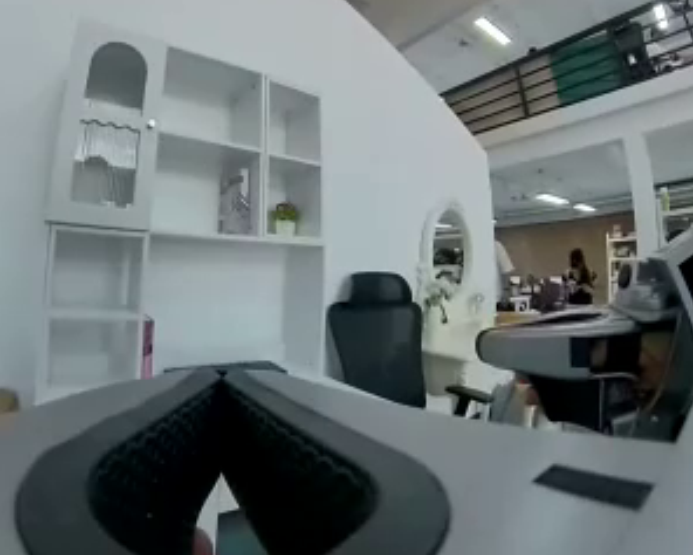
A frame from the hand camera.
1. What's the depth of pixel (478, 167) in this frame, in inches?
~113.7 inches.
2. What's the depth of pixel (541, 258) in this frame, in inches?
~317.1 inches.
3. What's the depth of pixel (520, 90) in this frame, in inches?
~186.6 inches.
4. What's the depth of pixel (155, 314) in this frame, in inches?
~47.7 inches.
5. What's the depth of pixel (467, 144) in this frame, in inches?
~109.6 inches.
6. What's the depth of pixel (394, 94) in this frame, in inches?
~85.6 inches.
